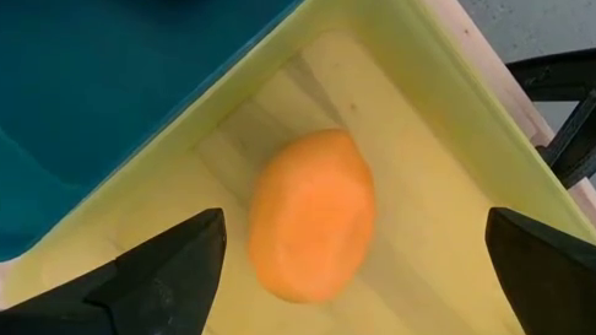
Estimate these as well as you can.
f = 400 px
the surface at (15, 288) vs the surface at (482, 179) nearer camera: surface at (15, 288)
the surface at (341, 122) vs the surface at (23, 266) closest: surface at (23, 266)
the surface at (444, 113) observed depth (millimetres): 195
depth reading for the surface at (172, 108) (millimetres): 203
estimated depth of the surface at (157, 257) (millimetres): 78
